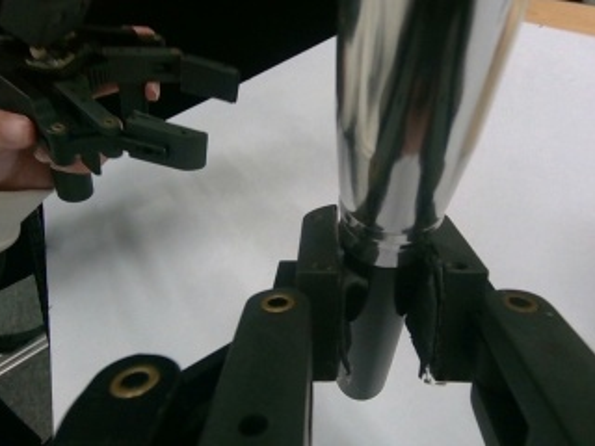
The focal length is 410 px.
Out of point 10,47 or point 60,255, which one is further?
point 60,255

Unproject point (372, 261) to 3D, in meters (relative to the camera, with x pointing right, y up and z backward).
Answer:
(0.016, -0.008, -0.083)

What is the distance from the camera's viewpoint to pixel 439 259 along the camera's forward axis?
7.7 cm

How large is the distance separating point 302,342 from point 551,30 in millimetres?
436

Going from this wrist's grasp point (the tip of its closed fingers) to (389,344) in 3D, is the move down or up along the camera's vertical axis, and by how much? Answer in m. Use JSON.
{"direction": "down", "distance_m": 0.024}

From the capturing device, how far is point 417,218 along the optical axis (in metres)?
0.075

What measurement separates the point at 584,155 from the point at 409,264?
0.793 ft

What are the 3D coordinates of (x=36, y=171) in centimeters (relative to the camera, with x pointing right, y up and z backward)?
(-17.4, 3.4, -28.6)

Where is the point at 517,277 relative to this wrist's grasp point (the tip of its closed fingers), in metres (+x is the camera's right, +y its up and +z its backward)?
(0.100, -0.023, -0.097)

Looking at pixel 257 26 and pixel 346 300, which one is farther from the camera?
pixel 257 26

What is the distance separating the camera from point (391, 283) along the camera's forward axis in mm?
85

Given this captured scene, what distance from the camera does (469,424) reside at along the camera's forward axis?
170mm

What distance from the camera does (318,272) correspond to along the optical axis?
0.077 m

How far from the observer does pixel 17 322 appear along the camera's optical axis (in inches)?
52.74

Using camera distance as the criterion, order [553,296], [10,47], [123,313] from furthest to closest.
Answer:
[123,313] → [10,47] → [553,296]

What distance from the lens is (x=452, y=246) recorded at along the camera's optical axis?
0.267 ft

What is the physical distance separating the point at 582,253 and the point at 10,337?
1519 millimetres

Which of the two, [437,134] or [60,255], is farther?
[60,255]

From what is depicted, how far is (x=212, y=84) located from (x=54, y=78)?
0.095 meters

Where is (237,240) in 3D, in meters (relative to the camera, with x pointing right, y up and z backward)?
(-0.043, -0.013, -0.298)

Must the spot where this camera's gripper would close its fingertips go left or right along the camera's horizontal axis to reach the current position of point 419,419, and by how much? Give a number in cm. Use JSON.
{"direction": "right", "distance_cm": 3.6}

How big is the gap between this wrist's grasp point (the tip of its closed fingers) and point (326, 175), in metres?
0.212

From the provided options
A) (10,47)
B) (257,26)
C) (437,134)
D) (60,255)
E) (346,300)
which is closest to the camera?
(437,134)

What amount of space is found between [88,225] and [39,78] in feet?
0.543

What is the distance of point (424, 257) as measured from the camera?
0.272 ft

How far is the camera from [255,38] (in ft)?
2.689

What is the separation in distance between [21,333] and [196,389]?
150.7 centimetres
